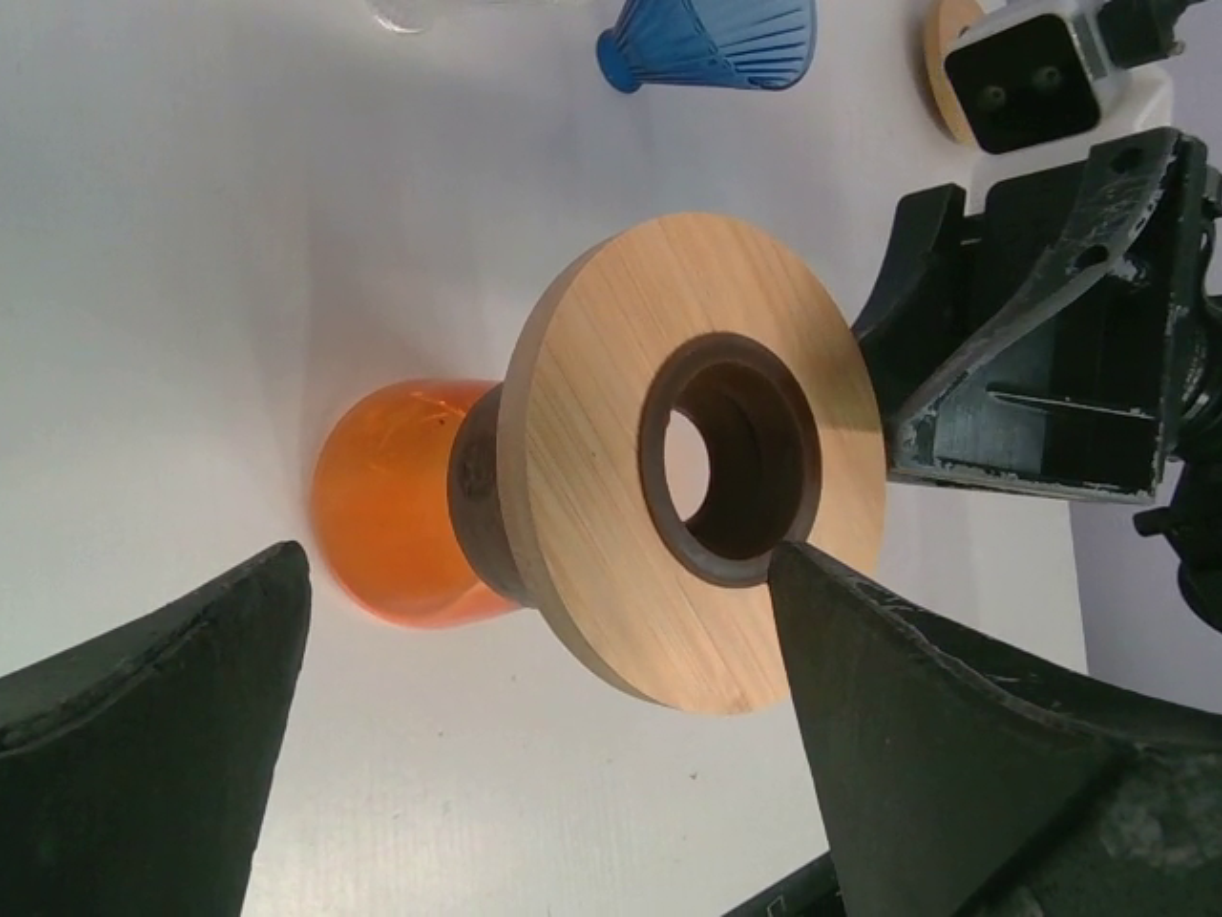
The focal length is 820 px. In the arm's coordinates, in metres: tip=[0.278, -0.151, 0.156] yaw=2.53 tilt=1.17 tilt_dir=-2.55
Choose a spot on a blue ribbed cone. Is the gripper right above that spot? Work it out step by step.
Blue ribbed cone: pixel (682, 42)
Going straight down, the gripper lands at: (250, 574)
Offset right in the image ≈ 0.147 m
Offset up in the image ≈ 0.218 m
Image right, in the arm's axes = (cos(yaw), sin(yaw)) = (cos(2.53), sin(2.53)) = (-0.819, 0.574)
Image up, in the arm's axes = (-sin(yaw), cos(yaw)) = (-0.574, -0.819)
Move = offset right × image right + offset up × image up = 0.147 × (-0.819, 0.574) + 0.218 × (-0.574, -0.819) = (-0.246, -0.094) m
Target = tip + move = (0.278, -0.151) + (-0.246, -0.094) = (0.032, -0.245) m
Length of the move = √((-0.246)² + (-0.094)²) = 0.263 m
Lined up (within 0.02 m)? 0.263 ≥ 0.02, so no
